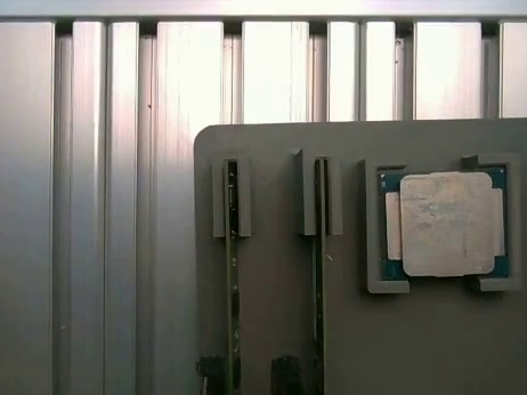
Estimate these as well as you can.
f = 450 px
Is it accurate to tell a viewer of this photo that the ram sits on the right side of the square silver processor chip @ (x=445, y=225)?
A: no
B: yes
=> A
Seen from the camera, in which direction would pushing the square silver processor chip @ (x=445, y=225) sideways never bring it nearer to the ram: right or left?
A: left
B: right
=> B
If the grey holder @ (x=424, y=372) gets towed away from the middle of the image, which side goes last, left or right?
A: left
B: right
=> A
